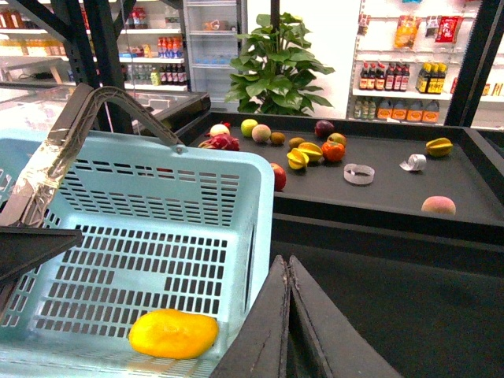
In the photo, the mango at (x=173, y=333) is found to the left of the gripper.
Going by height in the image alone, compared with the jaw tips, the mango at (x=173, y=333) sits lower.
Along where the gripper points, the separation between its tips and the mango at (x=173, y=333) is 20.2 centimetres.
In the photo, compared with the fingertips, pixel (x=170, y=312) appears lower.
